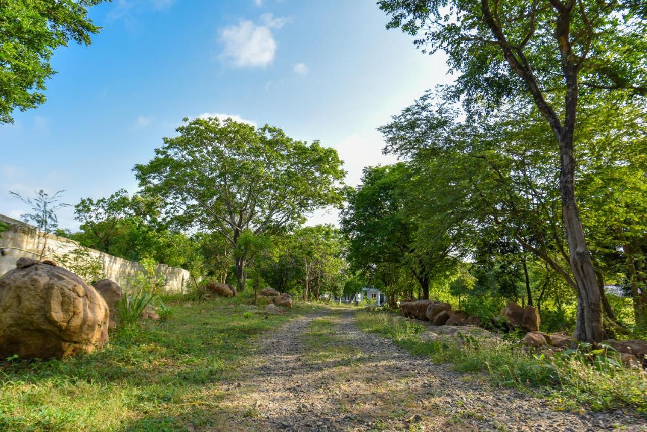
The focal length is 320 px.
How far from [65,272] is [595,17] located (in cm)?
1278

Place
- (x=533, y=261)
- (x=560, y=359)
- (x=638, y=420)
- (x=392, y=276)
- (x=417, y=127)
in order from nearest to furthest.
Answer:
1. (x=638, y=420)
2. (x=560, y=359)
3. (x=417, y=127)
4. (x=533, y=261)
5. (x=392, y=276)

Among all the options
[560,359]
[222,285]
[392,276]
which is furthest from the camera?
[392,276]

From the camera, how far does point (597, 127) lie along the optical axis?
9.02 meters

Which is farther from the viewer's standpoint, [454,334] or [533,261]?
[533,261]

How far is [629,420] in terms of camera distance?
3.06m

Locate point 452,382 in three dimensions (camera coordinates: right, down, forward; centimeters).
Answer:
(180, 233, 448)

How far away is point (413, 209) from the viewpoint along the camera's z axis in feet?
38.6

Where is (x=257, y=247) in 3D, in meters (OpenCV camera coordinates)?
(-3.76, 1.76, 18.12)

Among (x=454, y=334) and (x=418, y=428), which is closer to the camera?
(x=418, y=428)

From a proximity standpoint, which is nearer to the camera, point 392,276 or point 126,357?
point 126,357

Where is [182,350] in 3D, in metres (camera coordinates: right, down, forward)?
(-2.59, 2.47, 5.88)

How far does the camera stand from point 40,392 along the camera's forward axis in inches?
135

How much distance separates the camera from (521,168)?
10.2 meters

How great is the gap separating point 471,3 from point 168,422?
36.5 ft

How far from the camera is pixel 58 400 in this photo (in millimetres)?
3316

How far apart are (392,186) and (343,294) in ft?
151

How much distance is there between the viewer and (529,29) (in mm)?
8859

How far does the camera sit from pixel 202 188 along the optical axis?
20.8 metres

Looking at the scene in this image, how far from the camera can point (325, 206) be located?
75.5 ft

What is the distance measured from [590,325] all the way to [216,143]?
19.8 m

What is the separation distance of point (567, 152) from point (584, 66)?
3548mm

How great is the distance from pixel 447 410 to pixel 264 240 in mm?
15871
